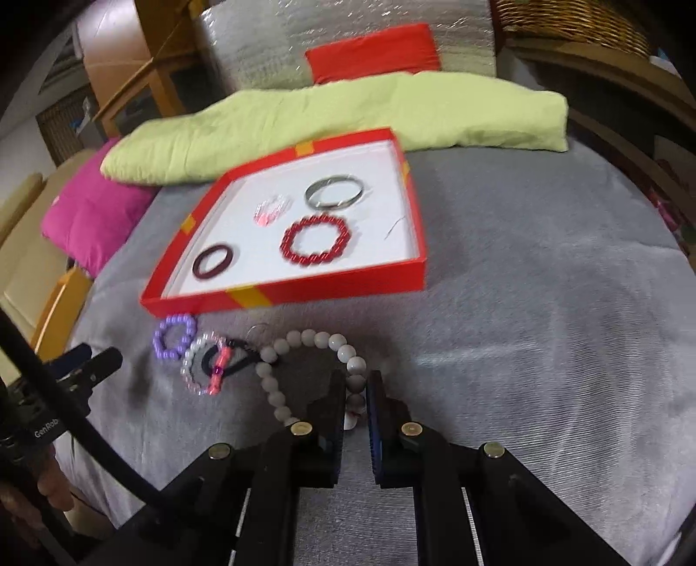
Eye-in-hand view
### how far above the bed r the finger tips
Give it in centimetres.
2.1 cm

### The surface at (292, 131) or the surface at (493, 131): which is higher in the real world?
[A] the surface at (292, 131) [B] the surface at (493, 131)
[A]

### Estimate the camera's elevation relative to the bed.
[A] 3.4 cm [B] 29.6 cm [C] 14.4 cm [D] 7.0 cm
[C]

